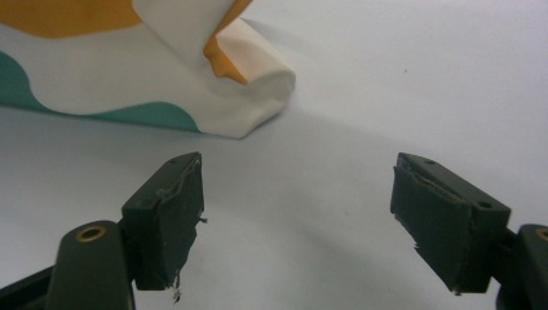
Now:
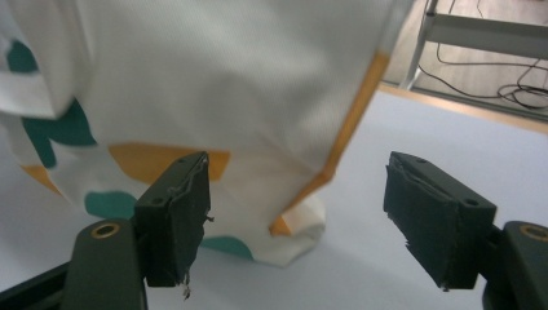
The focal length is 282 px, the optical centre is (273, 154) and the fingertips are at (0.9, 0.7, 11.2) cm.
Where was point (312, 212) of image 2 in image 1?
[274, 60]
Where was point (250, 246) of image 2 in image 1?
[191, 112]
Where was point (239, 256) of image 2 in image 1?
[179, 129]
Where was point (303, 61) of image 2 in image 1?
out of view
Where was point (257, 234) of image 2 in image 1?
[199, 93]
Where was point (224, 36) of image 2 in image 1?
out of view
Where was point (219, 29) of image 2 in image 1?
out of view
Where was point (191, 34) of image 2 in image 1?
out of view
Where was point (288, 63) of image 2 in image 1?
out of view
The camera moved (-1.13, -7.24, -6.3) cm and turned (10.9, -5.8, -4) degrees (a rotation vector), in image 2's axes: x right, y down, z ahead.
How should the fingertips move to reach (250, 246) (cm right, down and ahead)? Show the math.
In image 1: (191, 112)
Lens distortion: small
Corrected for the turn = (191, 112) rotated by (-10.9, 5.8, 4) degrees = (223, 162)
Parallax in y = 162 - 246 = -84 px
Pixels from centre = 162 - 154 = 8 px
Depth = (focal length × move down - pixels from centre × move ahead) / parallax = (282 × (-7.24) - 8 × (-6.3)) / (-84) = (-2041.68 - (-50.4)) / (-84) = -1991.28 / (-84) = 23.7 cm
Right of the camera = (x - centre x) × depth / focal length = (250 - 273) × 23.7 / 282 = -1.9 cm
Down from the camera = (y - centre y) × depth / focal length = (246 - 154) × 23.7 / 282 = 7.7 cm
Offset = (right, down, depth) - fingertips = (-1.9, 7.7, 23.7) - (0.9, 0.7, 11.2) = (-2.8, 7.0, 12.5) cm
Would closing now pinch that exact spot? no
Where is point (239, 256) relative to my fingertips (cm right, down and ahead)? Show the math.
In image 1: (179, 129)
Lens distortion: small
Corrected for the turn = (179, 129) rotated by (-10.9, 5.8, 4) degrees = (210, 177)
Parallax in y = 177 - 256 = -79 px
Pixels from centre = 177 - 154 = 23 px
Depth = (focal length × move down - pixels from centre × move ahead) / parallax = (282 × (-7.24) - 23 × (-6.3)) / (-79) = (-2041.68 - (-144.9)) / (-79) = -1896.78 / (-79) = 24.0 cm
Right of the camera = (x - centre x) × depth / focal length = (239 - 273) × 24.0 / 282 = -2.9 cm
Down from the camera = (y - centre y) × depth / focal length = (256 - 154) × 24.0 / 282 = 8.7 cm
Offset = (right, down, depth) - fingertips = (-2.9, 8.7, 24.0) - (0.9, 0.7, 11.2) = (-3.8, 8.0, 12.8) cm
Would closing now pinch that exact spot? no
